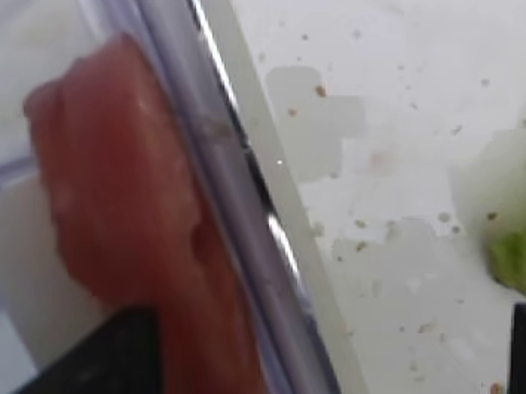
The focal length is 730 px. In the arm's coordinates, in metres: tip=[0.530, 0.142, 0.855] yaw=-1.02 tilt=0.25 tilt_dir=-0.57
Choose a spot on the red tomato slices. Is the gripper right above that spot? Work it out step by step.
Red tomato slices: at (130, 241)
Where the gripper would land: (269, 224)
Offset right in the picture ≈ -0.033 m
Offset up in the picture ≈ 0.018 m (as if seen from straight overhead; perspective puts the point's pixel below the landing spot)
Picture right, in the arm's axes = (cos(yaw), sin(yaw)) = (cos(-1.02), sin(-1.02)) = (0.523, -0.852)
Picture up, in the arm's axes = (-sin(yaw), cos(yaw)) = (0.852, 0.523)
Move = offset right × picture right + offset up × picture up = -0.033 × (0.523, -0.852) + 0.018 × (0.852, 0.523) = (-0.002, 0.038) m
Goal = tip + move = (0.530, 0.142) + (-0.002, 0.038) = (0.528, 0.180) m
Distance to move = √((-0.002)² + 0.038²) = 0.038 m
Lined up (within 0.02 m)? 0.038 ≥ 0.02, so no
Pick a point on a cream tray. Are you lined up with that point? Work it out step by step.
Cream tray: at (367, 217)
Where the gripper would land: (269, 224)
Offset right in the picture ≈ 0.026 m
Offset up in the picture ≈ -0.001 m
Picture right, in the arm's axes = (cos(yaw), sin(yaw)) = (cos(-1.02), sin(-1.02)) = (0.523, -0.852)
Picture up, in the arm's axes = (-sin(yaw), cos(yaw)) = (0.852, 0.523)
Move = offset right × picture right + offset up × picture up = 0.026 × (0.523, -0.852) + (-0.001) × (0.852, 0.523) = (0.013, -0.023) m
Goal = tip + move = (0.530, 0.142) + (0.013, -0.023) = (0.543, 0.119) m
Distance to move = √(0.013² + (-0.023)²) = 0.026 m
Lined up (within 0.02 m)? 0.026 ≥ 0.02, so no
